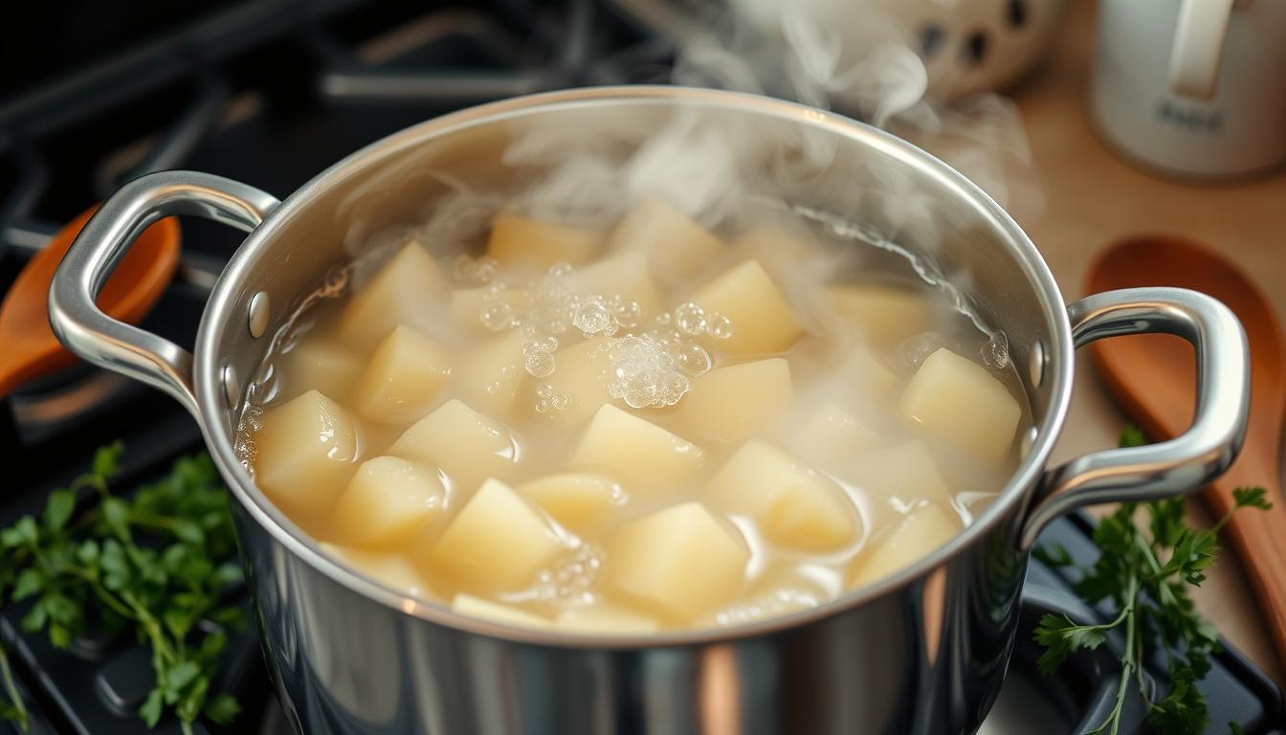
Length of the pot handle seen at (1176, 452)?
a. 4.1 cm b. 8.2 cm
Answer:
b.
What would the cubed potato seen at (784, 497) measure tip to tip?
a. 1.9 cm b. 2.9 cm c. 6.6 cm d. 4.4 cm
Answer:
d.
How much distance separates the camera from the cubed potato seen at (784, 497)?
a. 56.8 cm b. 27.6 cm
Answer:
a.
